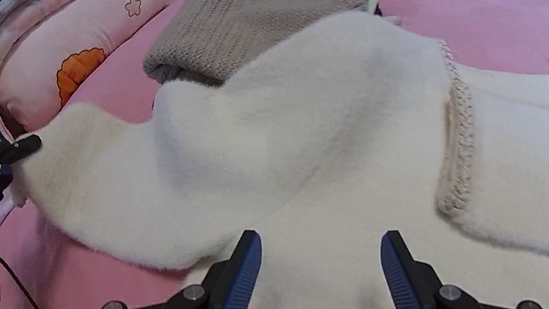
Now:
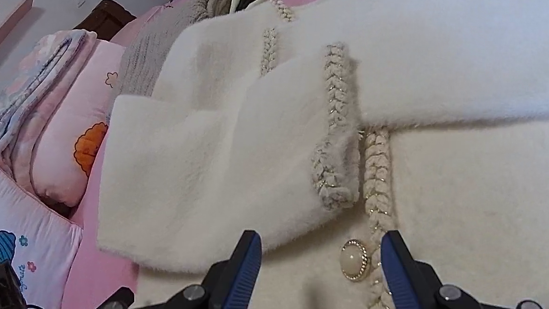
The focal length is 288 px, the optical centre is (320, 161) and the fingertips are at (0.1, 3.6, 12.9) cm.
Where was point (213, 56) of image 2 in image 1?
[385, 70]
